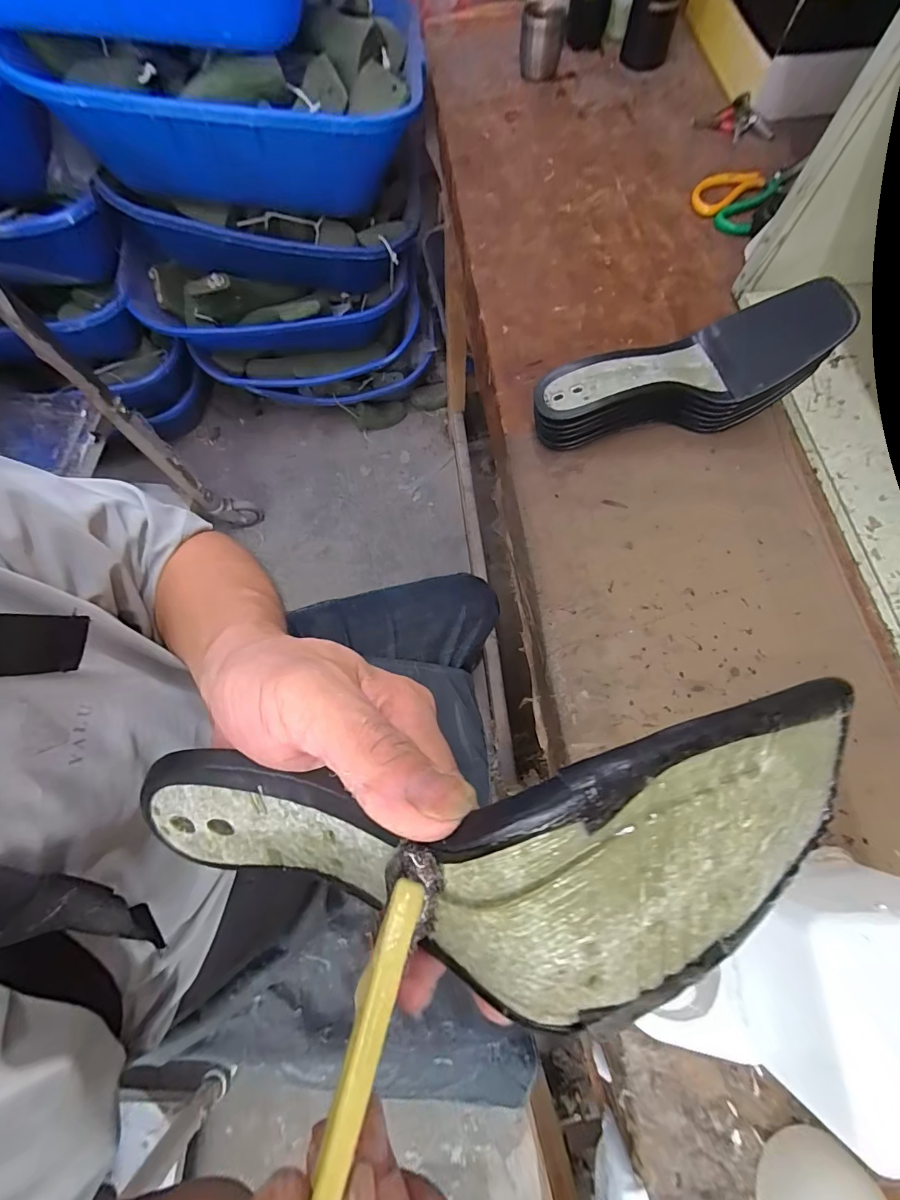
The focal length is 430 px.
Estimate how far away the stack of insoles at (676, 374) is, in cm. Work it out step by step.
Edges: (535, 432), (859, 321)
Physical size ≈ 31.7 cm
Apparent size = √((859 − 535)² + (432 − 321)²) = 342 px
Depth = focal length × physical size ÷ apparent size = 430 × 31.7 ÷ 342 = 39.9 cm
